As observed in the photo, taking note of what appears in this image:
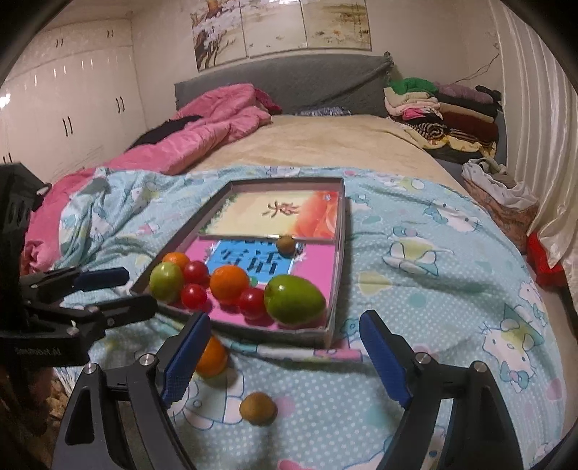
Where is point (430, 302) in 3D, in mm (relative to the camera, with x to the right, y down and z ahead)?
(150, 52, 193)

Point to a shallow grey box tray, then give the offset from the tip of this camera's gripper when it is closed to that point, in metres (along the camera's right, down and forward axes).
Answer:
[341,253], offset (0.055, -0.037, 0.091)

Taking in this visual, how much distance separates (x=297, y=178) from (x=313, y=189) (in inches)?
1.46

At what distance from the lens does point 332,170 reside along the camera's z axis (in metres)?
0.47

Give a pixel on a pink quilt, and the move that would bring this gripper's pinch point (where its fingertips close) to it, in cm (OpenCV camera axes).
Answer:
(209, 126), offset (-33.9, -59.1, 68.7)

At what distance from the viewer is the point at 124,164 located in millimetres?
540

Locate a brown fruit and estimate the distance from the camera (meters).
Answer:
[257,408], 0.134 meters

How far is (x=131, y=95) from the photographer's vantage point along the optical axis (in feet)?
5.59

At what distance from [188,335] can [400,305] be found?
0.630 feet

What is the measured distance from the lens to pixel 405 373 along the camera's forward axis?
64mm

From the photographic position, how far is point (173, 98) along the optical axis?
186.8cm

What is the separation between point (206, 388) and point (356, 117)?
1.71 m

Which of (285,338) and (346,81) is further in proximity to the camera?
(346,81)

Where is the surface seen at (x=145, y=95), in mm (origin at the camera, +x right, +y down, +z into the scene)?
(-1797, -1997, 1833)

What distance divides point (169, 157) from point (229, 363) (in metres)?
0.66

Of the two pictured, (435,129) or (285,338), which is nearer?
(285,338)

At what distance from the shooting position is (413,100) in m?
1.08

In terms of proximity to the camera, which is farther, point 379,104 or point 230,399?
point 379,104

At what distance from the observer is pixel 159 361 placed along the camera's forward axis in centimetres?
7.0

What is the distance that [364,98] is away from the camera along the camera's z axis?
147.6cm
